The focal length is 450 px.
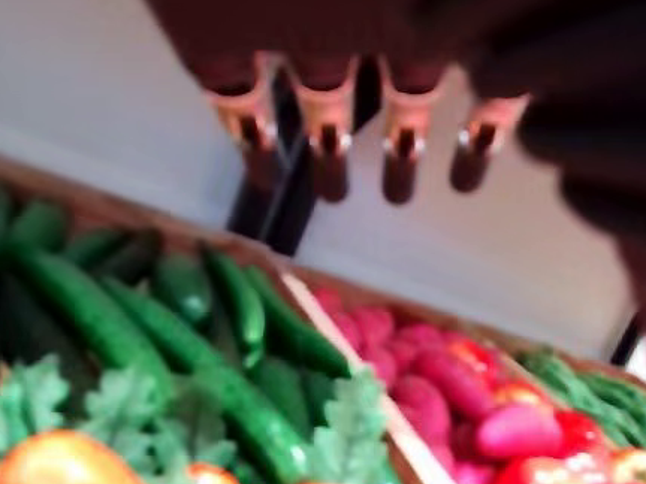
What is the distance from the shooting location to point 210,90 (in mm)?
119

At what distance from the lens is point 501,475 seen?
0.309 meters

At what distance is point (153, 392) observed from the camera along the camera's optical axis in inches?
8.76

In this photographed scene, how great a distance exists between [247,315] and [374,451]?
20.0 cm

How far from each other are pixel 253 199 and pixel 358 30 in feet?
1.876

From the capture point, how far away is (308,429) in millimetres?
276

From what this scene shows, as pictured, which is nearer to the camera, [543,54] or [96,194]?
[543,54]

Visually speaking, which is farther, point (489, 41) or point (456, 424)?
point (456, 424)

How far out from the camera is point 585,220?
87 millimetres

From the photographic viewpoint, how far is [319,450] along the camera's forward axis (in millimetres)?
198

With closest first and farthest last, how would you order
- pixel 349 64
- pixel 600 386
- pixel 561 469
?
pixel 349 64 → pixel 561 469 → pixel 600 386

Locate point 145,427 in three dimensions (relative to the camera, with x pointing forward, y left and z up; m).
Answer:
(0.203, 0.079, -0.083)

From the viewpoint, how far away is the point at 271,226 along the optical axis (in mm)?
650

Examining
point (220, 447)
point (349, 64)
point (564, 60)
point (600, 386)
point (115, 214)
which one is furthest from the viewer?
point (600, 386)

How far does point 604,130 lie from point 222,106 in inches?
3.74

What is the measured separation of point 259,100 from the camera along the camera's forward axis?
13.2 centimetres

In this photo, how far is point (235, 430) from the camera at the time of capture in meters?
0.240

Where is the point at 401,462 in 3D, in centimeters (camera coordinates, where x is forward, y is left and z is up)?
(26.4, -4.8, -13.7)

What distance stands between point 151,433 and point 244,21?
0.185m

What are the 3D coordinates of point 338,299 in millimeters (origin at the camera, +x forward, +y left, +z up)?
(627, -22, -81)

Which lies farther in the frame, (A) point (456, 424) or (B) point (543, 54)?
(A) point (456, 424)

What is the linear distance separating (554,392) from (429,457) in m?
0.555

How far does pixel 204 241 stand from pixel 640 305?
494 mm
